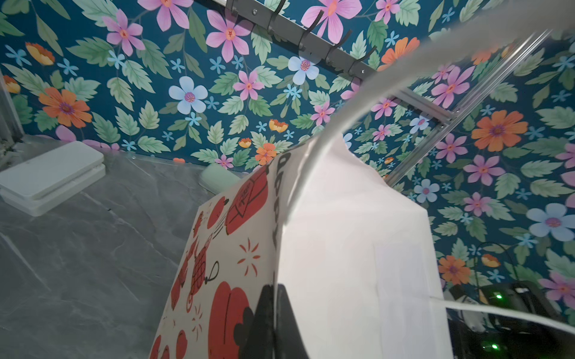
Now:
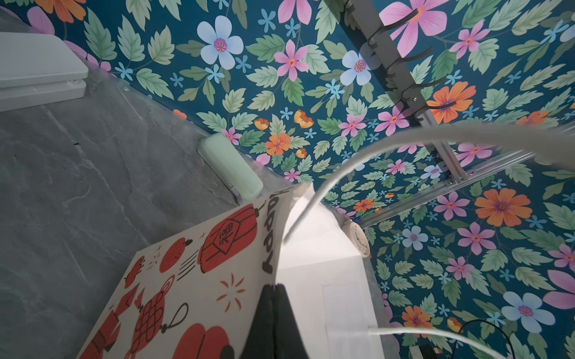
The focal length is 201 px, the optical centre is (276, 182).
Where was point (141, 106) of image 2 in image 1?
[147, 166]
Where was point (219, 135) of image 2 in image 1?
[212, 165]
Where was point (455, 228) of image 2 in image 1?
[461, 167]
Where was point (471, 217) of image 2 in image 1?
[472, 151]
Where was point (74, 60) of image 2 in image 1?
[92, 152]
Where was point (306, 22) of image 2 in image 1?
[247, 53]
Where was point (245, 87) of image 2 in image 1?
[220, 119]
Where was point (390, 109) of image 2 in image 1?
[349, 86]
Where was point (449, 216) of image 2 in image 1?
[451, 158]
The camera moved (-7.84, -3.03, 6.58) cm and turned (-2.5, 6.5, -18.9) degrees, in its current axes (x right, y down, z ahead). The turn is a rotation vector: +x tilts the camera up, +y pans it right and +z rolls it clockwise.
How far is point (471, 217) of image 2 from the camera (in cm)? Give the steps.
Same point in image 1: (472, 151)
Lens distortion: small
Corrected for the turn = (472, 151) rotated by (2.5, -6.5, 18.9) degrees = (433, 201)
Disparity in x = 433 - 471 = -38 px
Pixels from centre = 433 - 276 = 157 px
Depth = (focal length * move right - pixels from centre * move ahead) / disparity = (201 * (-7.84) - 157 * 6.58) / (-38) = (-1575.84 - 1033.06) / (-38) = -2608.9 / (-38) = 68.7 cm
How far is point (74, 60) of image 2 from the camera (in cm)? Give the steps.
Same point in image 1: (92, 152)
Lens distortion: small, but non-square pixels can throw off triangulation
Depth ≈ 30.9 cm
